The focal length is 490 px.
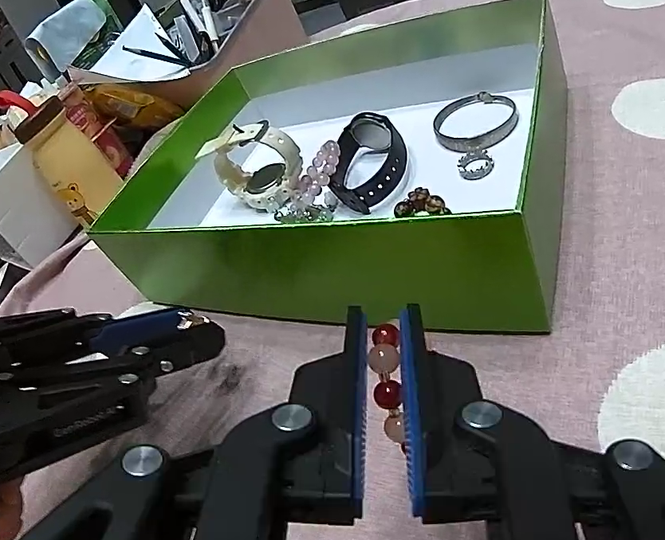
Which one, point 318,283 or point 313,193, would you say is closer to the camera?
point 318,283

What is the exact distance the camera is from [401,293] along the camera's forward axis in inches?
8.22

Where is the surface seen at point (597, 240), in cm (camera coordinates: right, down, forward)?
(12.7, -1.1, 21.3)

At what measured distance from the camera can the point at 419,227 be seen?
171 millimetres

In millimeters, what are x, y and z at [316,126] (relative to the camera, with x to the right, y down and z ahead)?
(-15, -123, 411)

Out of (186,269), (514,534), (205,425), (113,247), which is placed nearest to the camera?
(514,534)

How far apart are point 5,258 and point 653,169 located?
710mm

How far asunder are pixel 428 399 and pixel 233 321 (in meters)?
0.221

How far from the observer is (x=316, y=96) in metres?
0.394

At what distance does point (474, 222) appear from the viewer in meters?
0.158

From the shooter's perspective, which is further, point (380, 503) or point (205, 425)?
point (205, 425)

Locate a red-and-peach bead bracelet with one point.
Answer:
[384,380]

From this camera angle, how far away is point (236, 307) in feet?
0.934

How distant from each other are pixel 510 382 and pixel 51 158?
463mm

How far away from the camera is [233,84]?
0.405 m

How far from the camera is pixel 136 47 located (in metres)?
0.572

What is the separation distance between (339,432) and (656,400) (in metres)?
0.141

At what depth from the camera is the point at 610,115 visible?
0.262 meters
